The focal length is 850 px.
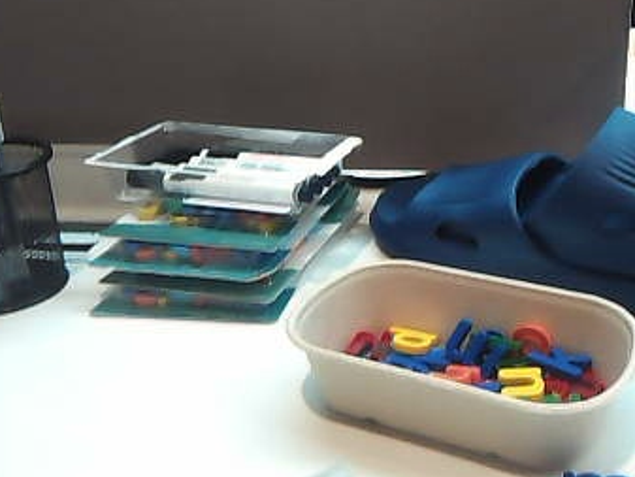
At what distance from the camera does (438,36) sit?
69.4 centimetres

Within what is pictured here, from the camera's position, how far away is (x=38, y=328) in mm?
600

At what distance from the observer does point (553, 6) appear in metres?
0.66

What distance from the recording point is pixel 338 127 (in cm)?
74.9

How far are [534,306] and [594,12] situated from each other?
0.957 ft

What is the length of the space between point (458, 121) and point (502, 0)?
109 mm

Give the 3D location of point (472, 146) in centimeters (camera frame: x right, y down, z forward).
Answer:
(13.3, -8.0, 73.0)

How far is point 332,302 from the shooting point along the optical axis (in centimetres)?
51.5

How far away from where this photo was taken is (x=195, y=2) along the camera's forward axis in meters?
0.73

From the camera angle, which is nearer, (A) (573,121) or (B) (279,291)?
(B) (279,291)

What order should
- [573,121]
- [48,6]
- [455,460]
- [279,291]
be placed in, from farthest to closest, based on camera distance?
[48,6], [573,121], [279,291], [455,460]

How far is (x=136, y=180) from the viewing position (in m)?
0.65

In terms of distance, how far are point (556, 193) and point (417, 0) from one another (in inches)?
9.02

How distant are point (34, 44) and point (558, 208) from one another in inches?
19.08

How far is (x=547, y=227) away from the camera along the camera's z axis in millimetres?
550

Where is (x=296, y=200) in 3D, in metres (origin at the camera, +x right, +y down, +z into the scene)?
(-0.014, -0.026, 0.596)

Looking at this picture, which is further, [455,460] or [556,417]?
[455,460]

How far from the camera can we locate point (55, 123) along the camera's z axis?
2.647 feet

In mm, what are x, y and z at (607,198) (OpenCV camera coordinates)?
(181, -24, 520)

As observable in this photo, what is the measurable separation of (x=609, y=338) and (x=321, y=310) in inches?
6.49

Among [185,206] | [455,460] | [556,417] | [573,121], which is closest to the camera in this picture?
[556,417]

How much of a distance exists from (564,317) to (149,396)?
241 millimetres
